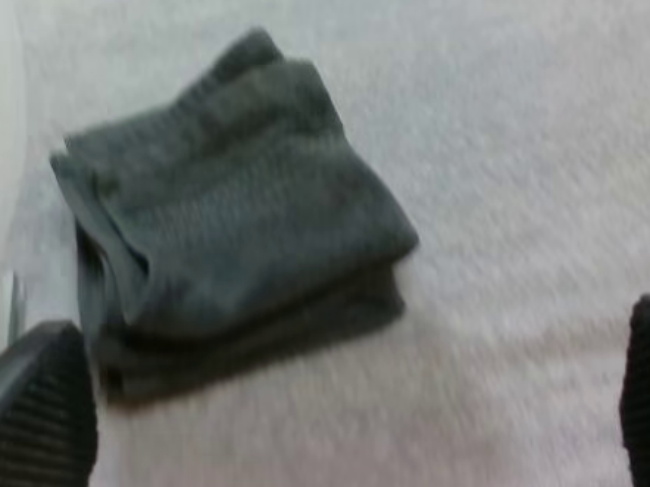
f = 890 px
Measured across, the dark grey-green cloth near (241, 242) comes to 149 mm.
